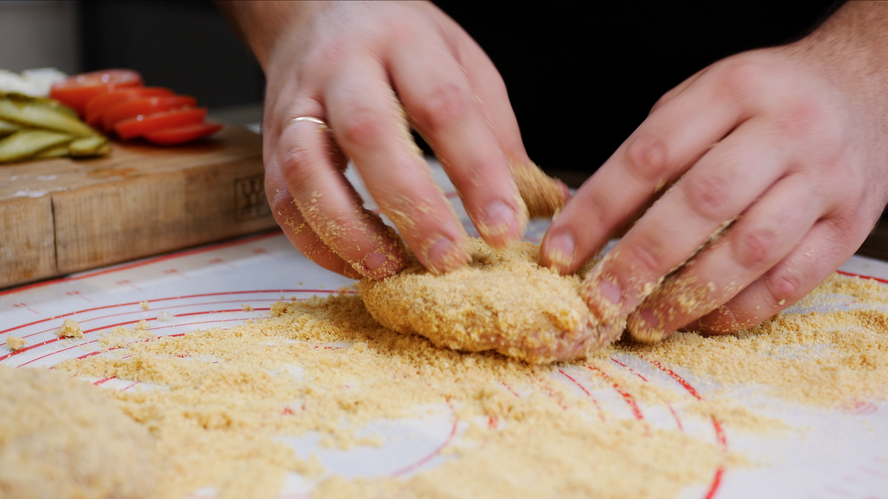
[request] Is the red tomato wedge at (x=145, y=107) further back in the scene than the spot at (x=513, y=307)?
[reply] yes
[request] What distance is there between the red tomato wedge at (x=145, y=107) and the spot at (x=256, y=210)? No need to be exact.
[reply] Estimated: 110 mm.
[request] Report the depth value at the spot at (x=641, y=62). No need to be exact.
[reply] It's roughly 534 mm from the lens.
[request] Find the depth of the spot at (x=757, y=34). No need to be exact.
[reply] Approximately 500 mm.
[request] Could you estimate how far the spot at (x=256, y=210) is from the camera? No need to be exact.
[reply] Somewhere near 507 mm.
